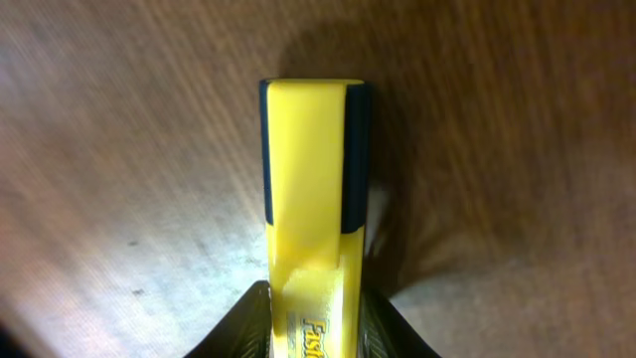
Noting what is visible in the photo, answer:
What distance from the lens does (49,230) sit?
4.58 inches

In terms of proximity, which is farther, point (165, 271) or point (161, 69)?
point (165, 271)

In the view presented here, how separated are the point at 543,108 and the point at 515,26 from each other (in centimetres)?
1.9

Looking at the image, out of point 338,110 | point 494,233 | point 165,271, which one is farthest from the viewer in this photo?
point 165,271

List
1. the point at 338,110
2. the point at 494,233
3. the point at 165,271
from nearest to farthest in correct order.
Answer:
the point at 338,110
the point at 494,233
the point at 165,271

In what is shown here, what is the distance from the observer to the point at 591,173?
7.4 centimetres

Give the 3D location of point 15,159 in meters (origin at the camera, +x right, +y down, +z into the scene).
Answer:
(-0.101, -0.006, 0.107)

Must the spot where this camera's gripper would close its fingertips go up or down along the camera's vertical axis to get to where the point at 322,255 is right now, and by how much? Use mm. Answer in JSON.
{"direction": "up", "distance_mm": 17}

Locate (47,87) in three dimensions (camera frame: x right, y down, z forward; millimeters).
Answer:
(-79, -27, 94)

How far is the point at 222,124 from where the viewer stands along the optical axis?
88 mm

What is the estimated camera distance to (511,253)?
0.279ft

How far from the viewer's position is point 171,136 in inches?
3.64

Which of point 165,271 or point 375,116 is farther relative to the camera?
point 165,271

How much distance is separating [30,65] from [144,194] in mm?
48

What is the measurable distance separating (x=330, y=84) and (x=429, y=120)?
2.8cm

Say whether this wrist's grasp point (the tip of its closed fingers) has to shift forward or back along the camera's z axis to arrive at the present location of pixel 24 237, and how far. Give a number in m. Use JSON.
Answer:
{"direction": "forward", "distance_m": 0.026}

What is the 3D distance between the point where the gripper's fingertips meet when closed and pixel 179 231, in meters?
0.048

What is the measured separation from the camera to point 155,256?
11.1cm

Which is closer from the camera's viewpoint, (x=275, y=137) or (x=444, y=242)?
(x=275, y=137)

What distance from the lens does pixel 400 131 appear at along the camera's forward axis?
0.079 meters

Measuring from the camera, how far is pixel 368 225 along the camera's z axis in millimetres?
90

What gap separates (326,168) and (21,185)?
0.372 feet

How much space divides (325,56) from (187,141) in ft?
0.151

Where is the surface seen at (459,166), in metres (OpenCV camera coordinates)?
(0.036, -0.003, 0.079)

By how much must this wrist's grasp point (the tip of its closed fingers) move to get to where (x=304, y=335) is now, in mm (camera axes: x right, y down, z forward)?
(-3, 6, -11)

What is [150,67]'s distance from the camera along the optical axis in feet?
0.282
